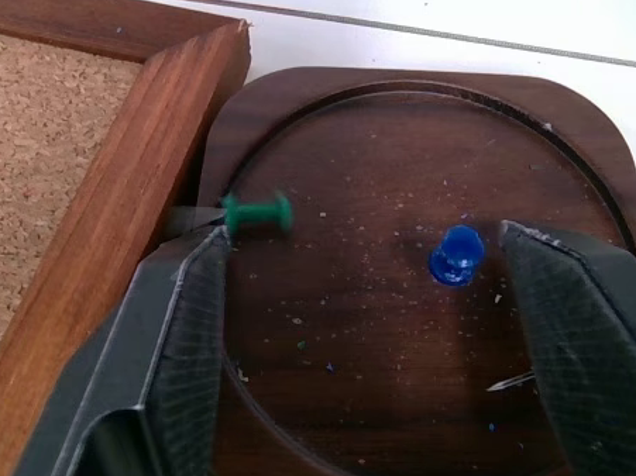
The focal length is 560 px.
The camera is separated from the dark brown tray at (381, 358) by 10.3 centimeters.
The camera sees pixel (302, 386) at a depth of 10.0 centimeters.
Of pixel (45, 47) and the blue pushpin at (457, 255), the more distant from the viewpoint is pixel (45, 47).
